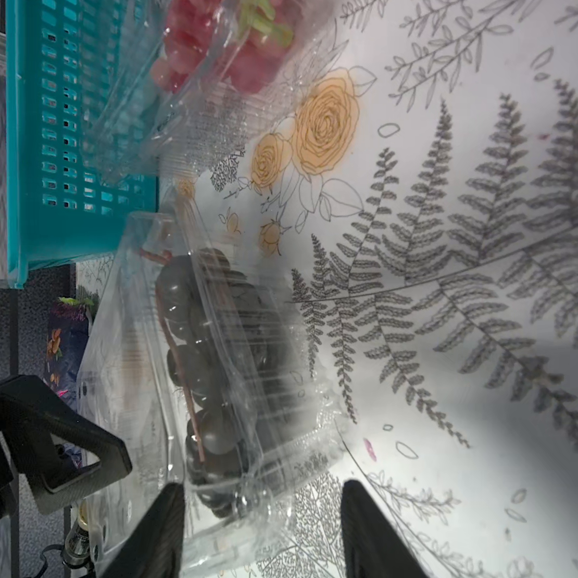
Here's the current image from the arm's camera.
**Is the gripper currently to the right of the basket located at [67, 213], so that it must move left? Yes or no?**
Yes

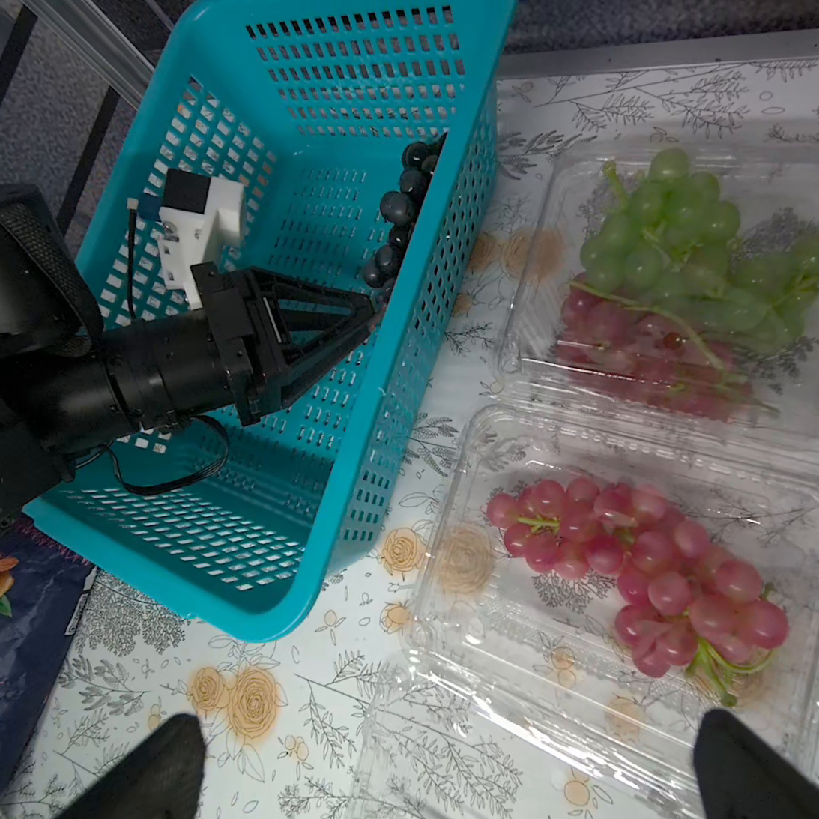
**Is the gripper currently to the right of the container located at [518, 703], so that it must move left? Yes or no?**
No

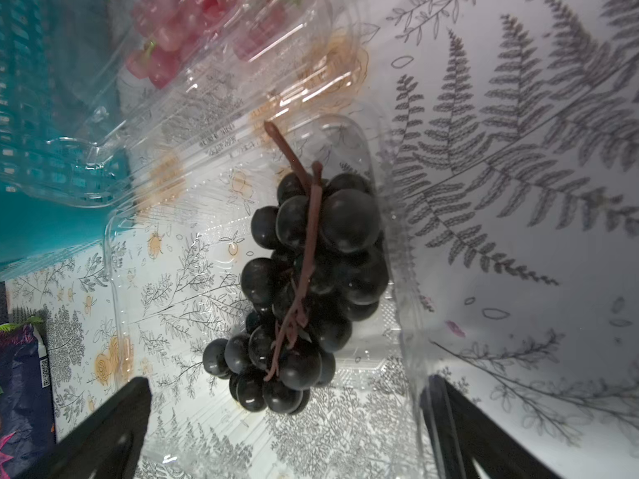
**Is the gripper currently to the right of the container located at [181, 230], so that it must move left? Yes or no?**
Yes

